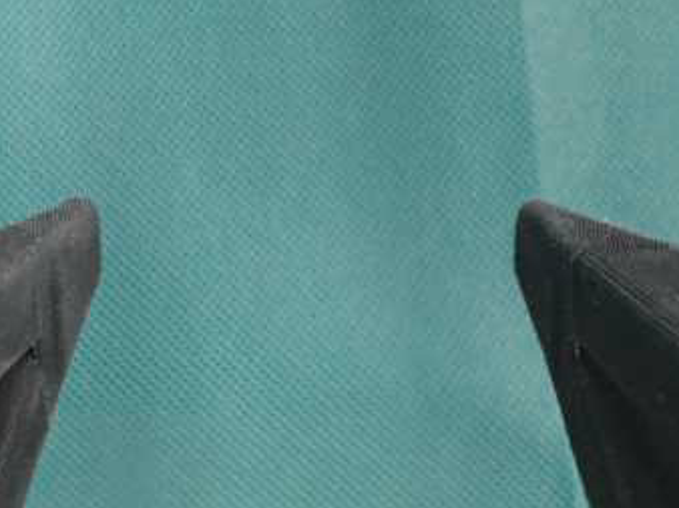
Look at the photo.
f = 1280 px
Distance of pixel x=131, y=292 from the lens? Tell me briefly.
From where the picture was taken, pixel x=131, y=292 is about 9.0 in away.
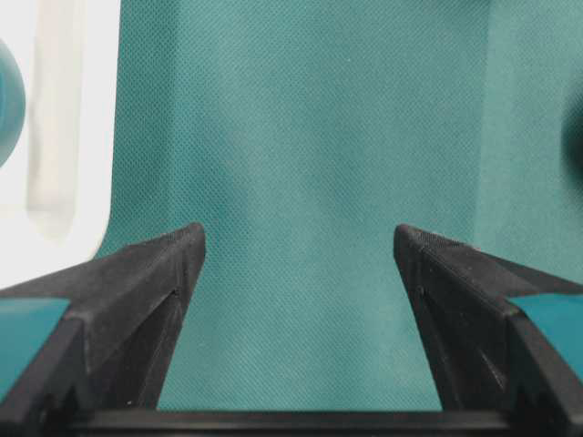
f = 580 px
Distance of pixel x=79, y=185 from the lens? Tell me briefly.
From where the picture was taken, pixel x=79, y=185 is about 7.1 in away.
